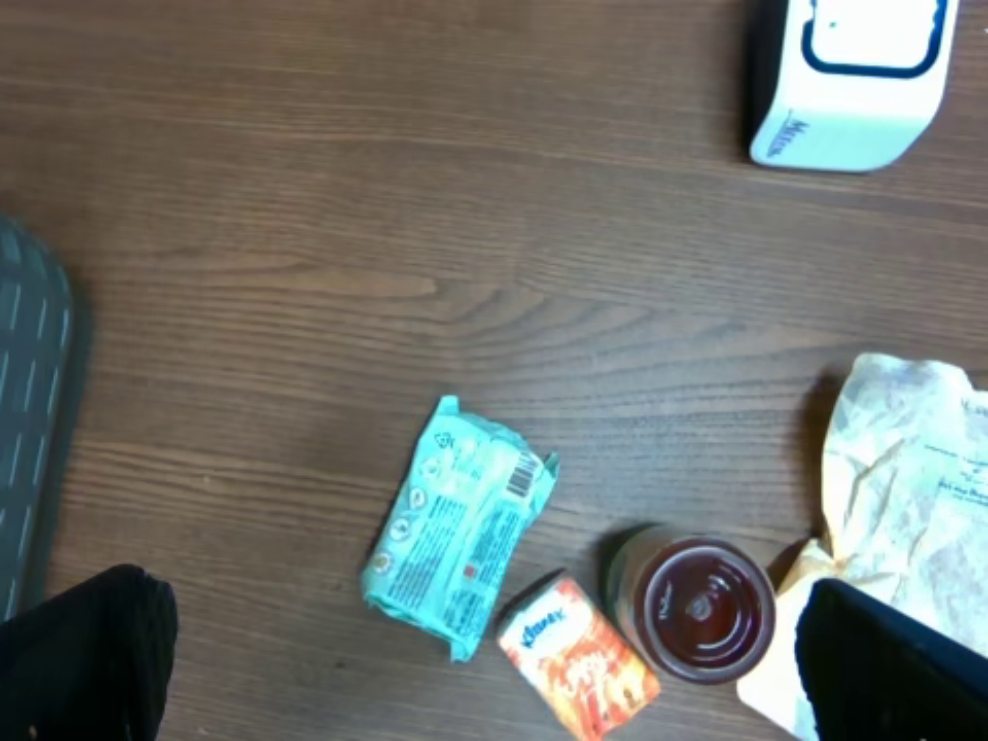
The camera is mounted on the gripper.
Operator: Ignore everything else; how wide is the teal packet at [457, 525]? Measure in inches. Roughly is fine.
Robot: Around 3in across.
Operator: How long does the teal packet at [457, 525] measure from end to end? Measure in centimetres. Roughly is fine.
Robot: Somewhere around 12cm.
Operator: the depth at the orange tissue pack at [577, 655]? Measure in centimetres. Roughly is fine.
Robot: The camera is 35cm from the orange tissue pack at [577, 655].
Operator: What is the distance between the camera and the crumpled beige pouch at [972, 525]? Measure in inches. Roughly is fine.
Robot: I'd say 13in.
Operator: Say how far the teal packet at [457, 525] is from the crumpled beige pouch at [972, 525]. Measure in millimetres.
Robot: My estimate is 258mm.
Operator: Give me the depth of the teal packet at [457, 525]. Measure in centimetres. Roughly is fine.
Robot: 36cm from the camera.
